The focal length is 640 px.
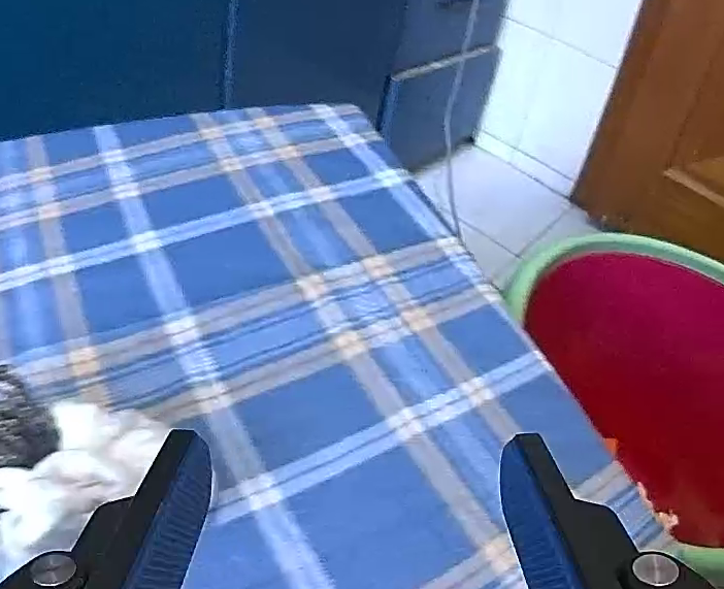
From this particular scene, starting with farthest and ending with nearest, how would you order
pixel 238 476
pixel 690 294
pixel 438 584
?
pixel 690 294, pixel 238 476, pixel 438 584

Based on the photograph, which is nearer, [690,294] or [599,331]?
[690,294]

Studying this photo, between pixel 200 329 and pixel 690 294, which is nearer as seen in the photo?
pixel 200 329

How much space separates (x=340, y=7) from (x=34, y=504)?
0.894 meters

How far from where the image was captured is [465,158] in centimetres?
149.0

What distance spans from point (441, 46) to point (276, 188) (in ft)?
3.100

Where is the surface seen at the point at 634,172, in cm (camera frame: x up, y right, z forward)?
(25.4, 57.4, 123.6)

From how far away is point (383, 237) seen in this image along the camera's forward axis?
0.348m

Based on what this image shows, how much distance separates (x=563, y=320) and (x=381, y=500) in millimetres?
255

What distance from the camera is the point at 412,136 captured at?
1289mm

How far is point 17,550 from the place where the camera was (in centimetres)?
15.6

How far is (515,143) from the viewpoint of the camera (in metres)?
1.469

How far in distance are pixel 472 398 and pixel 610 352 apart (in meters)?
0.255

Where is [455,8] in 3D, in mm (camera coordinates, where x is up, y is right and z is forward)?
(553, 181, 1137)

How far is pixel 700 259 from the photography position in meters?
0.419

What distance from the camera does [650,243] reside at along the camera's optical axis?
42.2 cm

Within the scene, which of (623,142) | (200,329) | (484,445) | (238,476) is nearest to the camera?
(238,476)

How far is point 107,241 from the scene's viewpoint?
0.315 metres

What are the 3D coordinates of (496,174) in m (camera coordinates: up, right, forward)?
(0.282, 0.318, 1.464)

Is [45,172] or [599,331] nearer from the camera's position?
[45,172]

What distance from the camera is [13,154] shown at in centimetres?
35.8

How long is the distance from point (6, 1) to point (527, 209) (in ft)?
3.747

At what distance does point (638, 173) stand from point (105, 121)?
1036 millimetres
